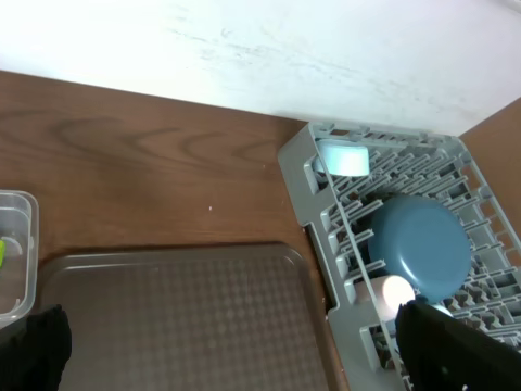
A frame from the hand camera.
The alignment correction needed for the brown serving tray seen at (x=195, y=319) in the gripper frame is 0.048 m to the left and 0.297 m down.
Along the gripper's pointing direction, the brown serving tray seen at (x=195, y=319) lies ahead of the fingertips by 0.292 m.
